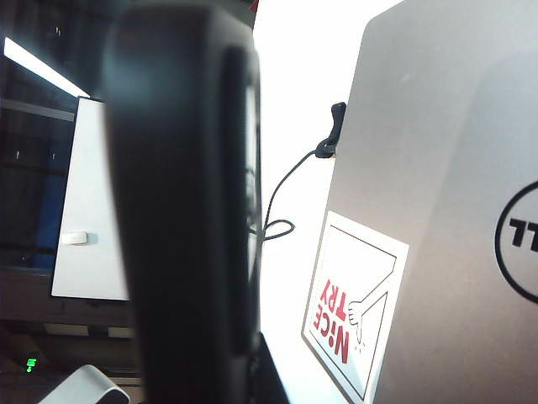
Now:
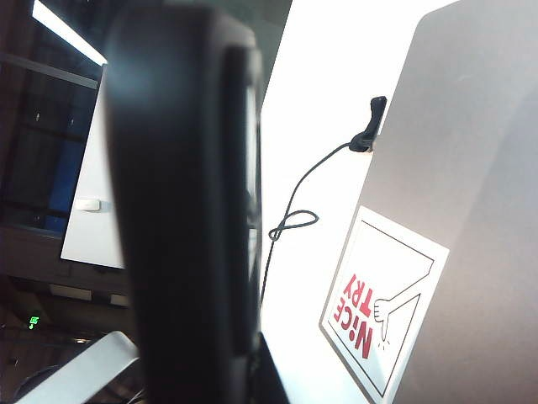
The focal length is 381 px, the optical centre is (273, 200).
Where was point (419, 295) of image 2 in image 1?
[386, 293]
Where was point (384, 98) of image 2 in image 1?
[343, 104]
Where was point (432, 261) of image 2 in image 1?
[395, 258]
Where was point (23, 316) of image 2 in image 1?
[19, 359]
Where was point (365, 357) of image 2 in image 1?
[344, 362]
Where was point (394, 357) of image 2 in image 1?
[370, 358]
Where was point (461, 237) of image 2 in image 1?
[418, 232]
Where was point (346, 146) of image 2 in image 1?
[313, 154]
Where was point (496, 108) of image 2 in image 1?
[437, 103]
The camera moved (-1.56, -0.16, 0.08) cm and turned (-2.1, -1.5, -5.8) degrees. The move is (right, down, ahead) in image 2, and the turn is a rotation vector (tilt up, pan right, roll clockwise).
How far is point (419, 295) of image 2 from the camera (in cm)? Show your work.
Match in image 1: (386, 293)
Lens distortion: small
With the camera's turn undone = (386, 293) rotated by (2.1, 1.5, 5.8) degrees = (387, 290)
Parallax in x = 387 - 419 = -32 px
Pixels from centre = 387 - 273 = 114 px
Depth = (focal length * move right - pixels from centre * move ahead) / parallax = (381 * (-1.56) - 114 * 0.08) / (-32) = (-594.36 - 9.12) / (-32) = -603.48 / (-32) = 18.9 cm
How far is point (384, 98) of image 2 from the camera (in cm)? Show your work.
Match in image 1: (343, 104)
Lens distortion: small
With the camera's turn undone = (343, 104) rotated by (2.1, 1.5, 5.8) degrees = (364, 97)
Parallax in x = 364 - 384 = -20 px
Pixels from centre = 364 - 273 = 91 px
Depth = (focal length * move right - pixels from centre * move ahead) / parallax = (381 * (-1.56) - 91 * 0.08) / (-20) = (-594.36 - 7.28) / (-20) = -601.64 / (-20) = 30.1 cm
